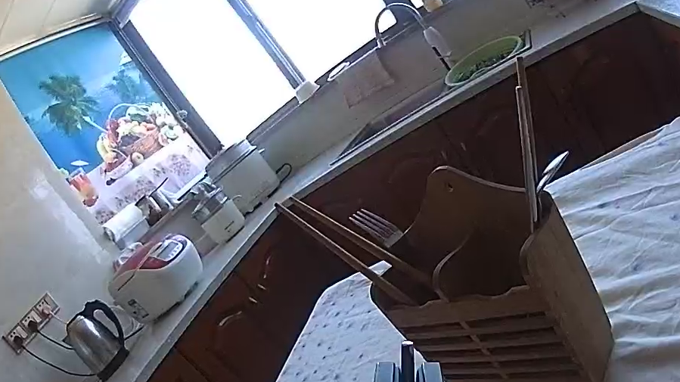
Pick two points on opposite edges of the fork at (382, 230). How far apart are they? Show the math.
Physical size ≈ 4.5 cm
Edges: (355, 212), (397, 241)
Size in the image = √((397 − 355)² + (241 − 212)²) = 51 px
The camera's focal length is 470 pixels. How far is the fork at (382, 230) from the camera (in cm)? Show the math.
Distance from the camera = focal length × physical size ÷ size in the image = 470 × 4.5 ÷ 51 = 41.5 cm
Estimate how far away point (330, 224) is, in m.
0.38
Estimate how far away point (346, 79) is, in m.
1.93
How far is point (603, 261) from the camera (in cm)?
43.1
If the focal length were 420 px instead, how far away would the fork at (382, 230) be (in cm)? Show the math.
Distance from the camera = focal length × physical size ÷ size in the image = 420 × 4.5 ÷ 51 = 37.1 cm
